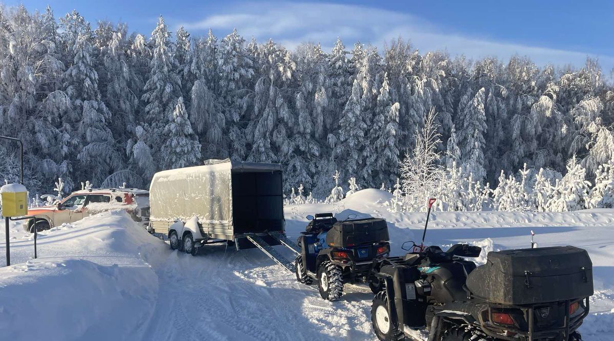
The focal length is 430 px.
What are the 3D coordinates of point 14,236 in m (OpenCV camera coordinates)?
(-8.78, 1.99, 12.88)

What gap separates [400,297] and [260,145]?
30.8 meters

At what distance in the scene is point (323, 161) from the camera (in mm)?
37438

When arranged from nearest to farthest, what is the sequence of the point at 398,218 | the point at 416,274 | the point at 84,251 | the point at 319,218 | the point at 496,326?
the point at 496,326 → the point at 416,274 → the point at 84,251 → the point at 319,218 → the point at 398,218

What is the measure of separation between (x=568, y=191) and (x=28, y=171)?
3277 centimetres

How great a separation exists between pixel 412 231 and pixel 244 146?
25.7m

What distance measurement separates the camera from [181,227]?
43.7ft

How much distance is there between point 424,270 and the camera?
5715 millimetres

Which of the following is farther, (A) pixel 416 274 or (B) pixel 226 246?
(B) pixel 226 246

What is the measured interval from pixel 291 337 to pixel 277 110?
31.7m

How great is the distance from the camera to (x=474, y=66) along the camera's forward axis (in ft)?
148

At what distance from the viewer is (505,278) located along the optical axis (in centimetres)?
395

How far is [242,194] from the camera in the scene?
1473 cm

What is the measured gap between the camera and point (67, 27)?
3488cm

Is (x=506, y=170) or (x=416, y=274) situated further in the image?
(x=506, y=170)

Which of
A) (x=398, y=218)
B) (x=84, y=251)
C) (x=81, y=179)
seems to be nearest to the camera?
(x=84, y=251)

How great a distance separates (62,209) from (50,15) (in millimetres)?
25007

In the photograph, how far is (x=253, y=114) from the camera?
37.6m

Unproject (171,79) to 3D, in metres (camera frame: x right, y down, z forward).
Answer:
(-11.09, -7.48, 35.22)

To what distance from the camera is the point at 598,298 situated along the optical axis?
25.1 ft

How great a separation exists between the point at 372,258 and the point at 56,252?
7114 mm

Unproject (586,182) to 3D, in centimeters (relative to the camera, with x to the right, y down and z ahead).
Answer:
(1345, 58, 2067)
